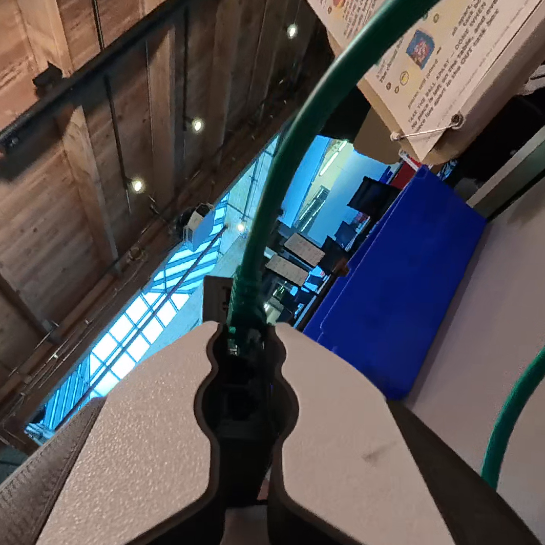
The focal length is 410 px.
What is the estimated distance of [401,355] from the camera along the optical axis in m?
0.387

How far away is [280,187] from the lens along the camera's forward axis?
0.354 feet

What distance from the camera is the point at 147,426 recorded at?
8.0 centimetres

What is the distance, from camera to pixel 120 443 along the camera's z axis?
75mm

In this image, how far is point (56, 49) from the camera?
123.39 inches

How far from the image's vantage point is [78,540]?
0.182ft

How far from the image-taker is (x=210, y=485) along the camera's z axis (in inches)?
2.63

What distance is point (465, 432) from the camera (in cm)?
24.6

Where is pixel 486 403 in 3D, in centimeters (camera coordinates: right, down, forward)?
(12.9, 8.4, 24.9)

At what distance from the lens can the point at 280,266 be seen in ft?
10.738
